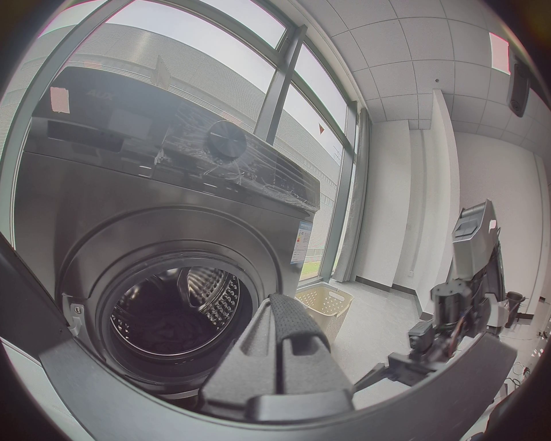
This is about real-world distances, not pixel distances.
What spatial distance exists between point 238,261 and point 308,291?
2.465 ft

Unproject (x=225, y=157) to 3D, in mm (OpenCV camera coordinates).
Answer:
(-69, -89, 198)

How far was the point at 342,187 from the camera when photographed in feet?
6.483

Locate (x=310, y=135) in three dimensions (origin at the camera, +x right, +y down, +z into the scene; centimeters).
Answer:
(36.5, -86.7, 138.2)

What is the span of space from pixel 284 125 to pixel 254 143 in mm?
1103

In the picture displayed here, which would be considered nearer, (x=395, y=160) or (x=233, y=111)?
(x=233, y=111)

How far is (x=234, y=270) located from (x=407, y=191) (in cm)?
260.3

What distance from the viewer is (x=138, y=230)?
0.143m

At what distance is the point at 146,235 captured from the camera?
15.2 cm

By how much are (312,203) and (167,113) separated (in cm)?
34.0

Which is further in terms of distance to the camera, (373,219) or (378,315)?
(373,219)

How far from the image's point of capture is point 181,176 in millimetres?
165

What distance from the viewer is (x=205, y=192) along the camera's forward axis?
0.630 feet

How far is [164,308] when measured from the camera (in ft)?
1.199

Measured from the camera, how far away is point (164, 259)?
16.9 centimetres

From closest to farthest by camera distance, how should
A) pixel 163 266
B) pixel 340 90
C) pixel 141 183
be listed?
pixel 141 183
pixel 163 266
pixel 340 90

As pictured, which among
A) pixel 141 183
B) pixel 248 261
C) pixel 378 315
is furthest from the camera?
pixel 378 315

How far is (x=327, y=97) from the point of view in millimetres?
1489

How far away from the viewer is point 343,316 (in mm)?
703

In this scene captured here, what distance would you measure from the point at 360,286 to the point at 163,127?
8.407 feet

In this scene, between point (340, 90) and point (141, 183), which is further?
point (340, 90)

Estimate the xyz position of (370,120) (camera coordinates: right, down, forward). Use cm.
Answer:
(177.2, -183.7, 212.2)

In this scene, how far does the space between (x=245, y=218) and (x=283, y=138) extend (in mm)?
1103
